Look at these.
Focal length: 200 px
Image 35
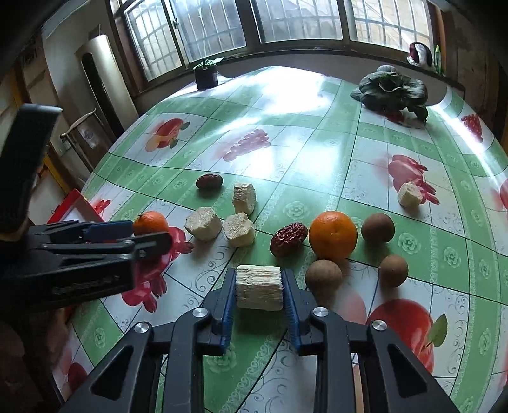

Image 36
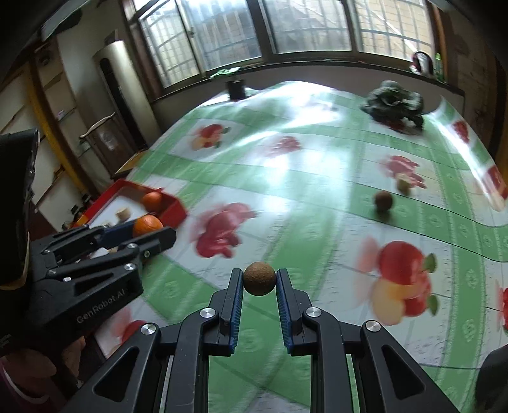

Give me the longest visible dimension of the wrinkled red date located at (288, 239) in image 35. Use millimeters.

I'd put the wrinkled red date located at (288, 239) in image 35 at 30 mm.

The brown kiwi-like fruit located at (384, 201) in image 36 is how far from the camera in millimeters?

Somewhere near 184 mm.

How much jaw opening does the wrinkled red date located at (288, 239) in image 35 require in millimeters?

Around 19 mm across.

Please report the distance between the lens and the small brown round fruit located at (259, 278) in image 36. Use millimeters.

Maybe 112 mm.

